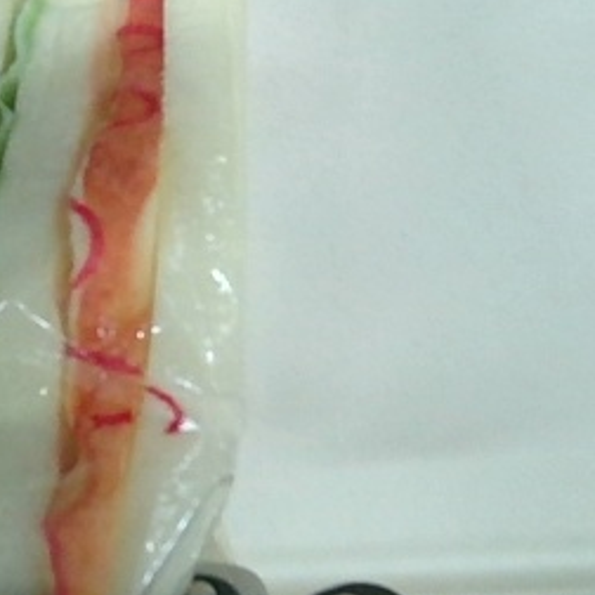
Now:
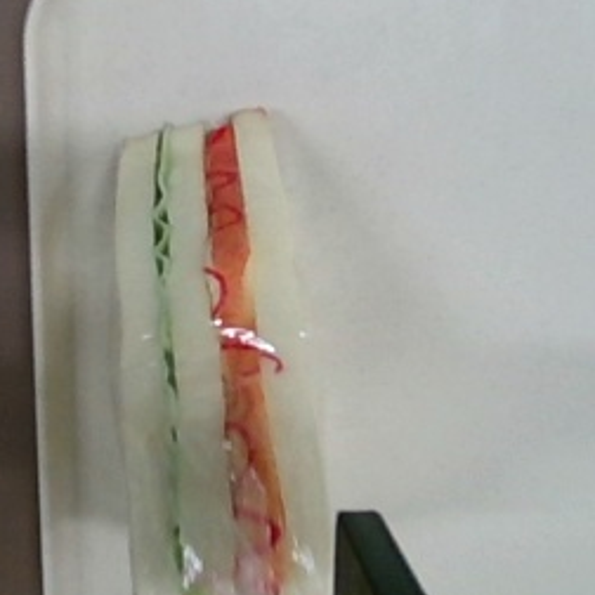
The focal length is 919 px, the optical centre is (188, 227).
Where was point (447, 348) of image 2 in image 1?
[420, 215]
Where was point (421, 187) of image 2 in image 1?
[387, 41]
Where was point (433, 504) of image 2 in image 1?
[411, 381]
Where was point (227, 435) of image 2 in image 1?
moved
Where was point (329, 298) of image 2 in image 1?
[293, 169]
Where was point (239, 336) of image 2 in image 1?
moved
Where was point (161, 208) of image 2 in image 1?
moved
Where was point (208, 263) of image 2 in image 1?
moved
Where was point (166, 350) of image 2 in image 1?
moved
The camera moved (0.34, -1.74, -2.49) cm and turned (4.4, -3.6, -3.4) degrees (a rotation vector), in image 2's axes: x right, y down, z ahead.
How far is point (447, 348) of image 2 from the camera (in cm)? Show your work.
In image 1: (420, 215)
Lens distortion: small
Corrected for the turn = (420, 215) rotated by (-4.4, 3.6, 3.4) degrees = (481, 302)
Shift in y = 302 - 348 = -46 px
Pixels from centre = 302 - 227 = 75 px
Depth = (focal length · move down - pixels from centre · move ahead) / shift = (919 · (-1.74) - 75 · (-2.49)) / (-46) = (-1599.06 - (-186.75)) / (-46) = -1412.31 / (-46) = 30.7 cm
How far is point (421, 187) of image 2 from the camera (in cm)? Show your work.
In image 1: (387, 41)
Lens distortion: small
Corrected for the turn = (387, 41) rotated by (-4.4, 3.6, 3.4) degrees = (454, 125)
Shift in y = 125 - 187 = -62 px
Pixels from centre = 125 - 227 = -102 px
Depth = (focal length · move down - pixels from centre · move ahead) / shift = (919 · (-1.74) - (-102) · (-2.49)) / (-62) = (-1599.06 - 253.98) / (-62) = -1853.04 / (-62) = 29.9 cm
